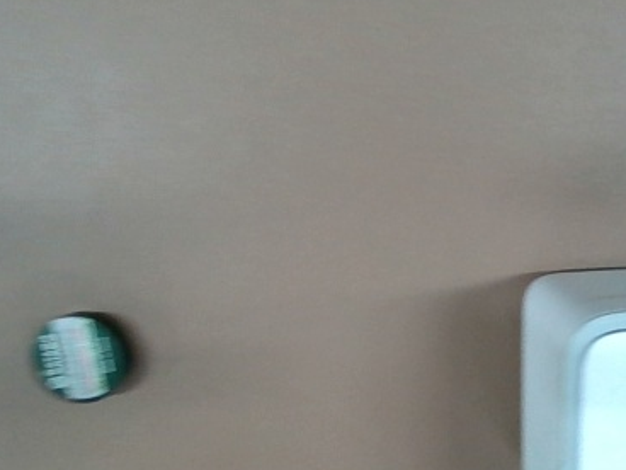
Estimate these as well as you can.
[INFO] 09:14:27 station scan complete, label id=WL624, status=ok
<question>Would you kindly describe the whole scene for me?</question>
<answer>The photo shows a mostly bare, brownish-grey surface. A dark green round object with a pale, blurry label sits towards the lower left, and part of a whitish object with a rounded corner enters at the lower right.</answer>
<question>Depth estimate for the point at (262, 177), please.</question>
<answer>0.382 m</answer>
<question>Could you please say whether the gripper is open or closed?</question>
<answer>I'm afraid that can't be told, as no part of the gripper is visible in the photo.</answer>
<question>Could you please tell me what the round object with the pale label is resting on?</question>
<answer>The round object is resting on a plain brownish-grey surface.</answer>
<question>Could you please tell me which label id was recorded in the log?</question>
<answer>The recorded label id is WL624.</answer>
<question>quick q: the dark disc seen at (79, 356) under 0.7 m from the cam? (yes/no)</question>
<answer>Yes</answer>
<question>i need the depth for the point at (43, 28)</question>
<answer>0.386 m</answer>
